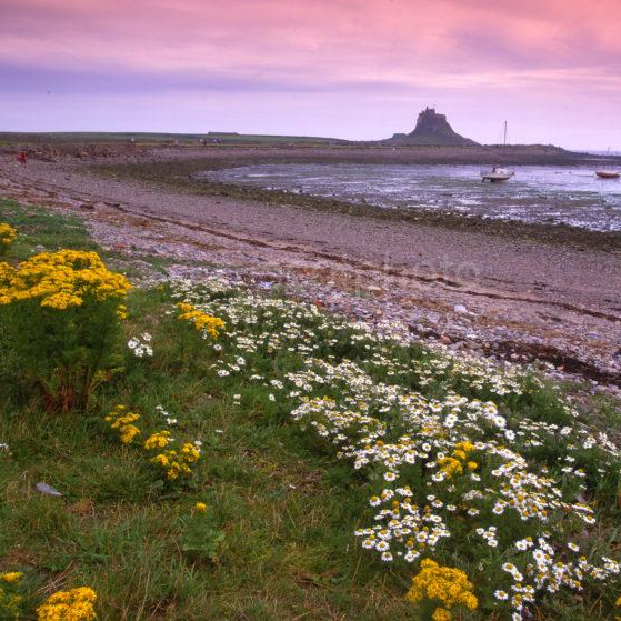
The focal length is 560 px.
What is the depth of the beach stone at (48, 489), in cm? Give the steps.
Opposite edges: (36, 484), (61, 497)
Actual size ≈ 24.4 cm
Size in pixels = √((61 - 36)² + (497 - 484)²) = 28 px
Distance from the camera = focal length · actual size / size in pixels = 560 · 24.4 / 28 = 488.0 cm
